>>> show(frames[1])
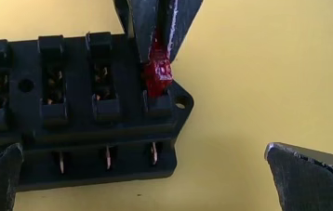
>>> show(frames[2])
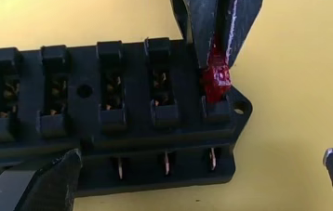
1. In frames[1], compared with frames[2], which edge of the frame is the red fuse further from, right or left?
right
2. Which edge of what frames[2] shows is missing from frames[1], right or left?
left
